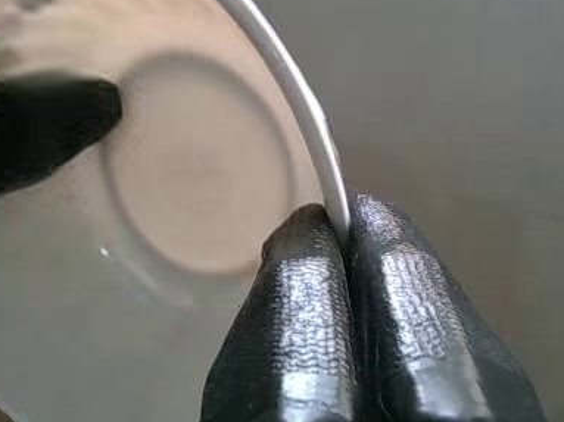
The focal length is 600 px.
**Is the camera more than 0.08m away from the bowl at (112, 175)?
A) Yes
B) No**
A

